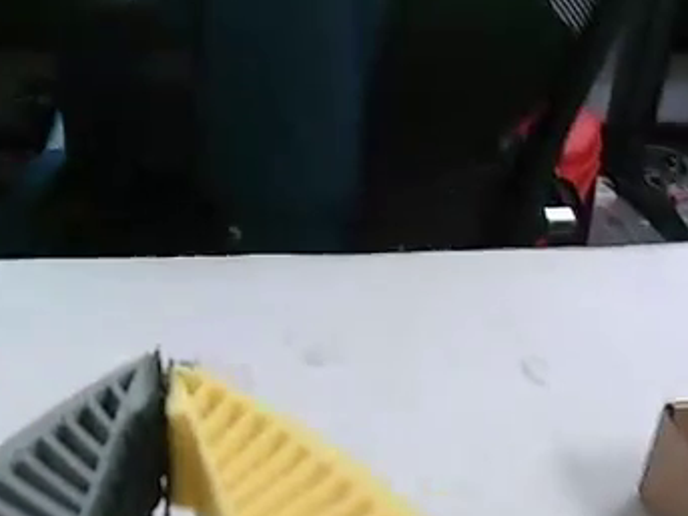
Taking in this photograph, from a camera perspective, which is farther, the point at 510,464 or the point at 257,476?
the point at 510,464

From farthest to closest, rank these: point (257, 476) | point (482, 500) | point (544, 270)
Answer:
point (544, 270), point (482, 500), point (257, 476)

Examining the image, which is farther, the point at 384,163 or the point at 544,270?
the point at 384,163

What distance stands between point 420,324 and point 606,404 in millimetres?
105

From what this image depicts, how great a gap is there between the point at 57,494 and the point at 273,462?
0.077ft

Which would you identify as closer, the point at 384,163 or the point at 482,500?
the point at 482,500

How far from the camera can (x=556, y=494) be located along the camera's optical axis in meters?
0.438

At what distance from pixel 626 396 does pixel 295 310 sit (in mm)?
180

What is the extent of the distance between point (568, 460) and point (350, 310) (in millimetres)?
145

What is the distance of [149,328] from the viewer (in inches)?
19.65

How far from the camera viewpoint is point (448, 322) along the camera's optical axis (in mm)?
538

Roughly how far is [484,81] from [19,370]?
53.1 centimetres

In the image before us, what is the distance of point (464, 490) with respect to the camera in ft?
1.425

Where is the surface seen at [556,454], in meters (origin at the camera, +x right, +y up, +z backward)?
(0.100, -0.093, -0.460)

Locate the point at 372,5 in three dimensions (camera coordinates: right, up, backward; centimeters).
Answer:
(2.2, 18.9, -67.5)

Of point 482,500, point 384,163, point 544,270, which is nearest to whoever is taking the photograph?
point 482,500

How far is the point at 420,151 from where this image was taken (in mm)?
869

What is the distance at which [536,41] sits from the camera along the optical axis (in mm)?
835

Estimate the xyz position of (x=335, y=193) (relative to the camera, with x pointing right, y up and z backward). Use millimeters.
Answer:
(-6, 53, -757)

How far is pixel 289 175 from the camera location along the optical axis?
0.737 metres

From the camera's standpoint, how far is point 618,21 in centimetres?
84.6

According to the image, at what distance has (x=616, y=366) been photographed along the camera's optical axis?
0.520 m

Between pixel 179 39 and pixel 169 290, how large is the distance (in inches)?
10.24
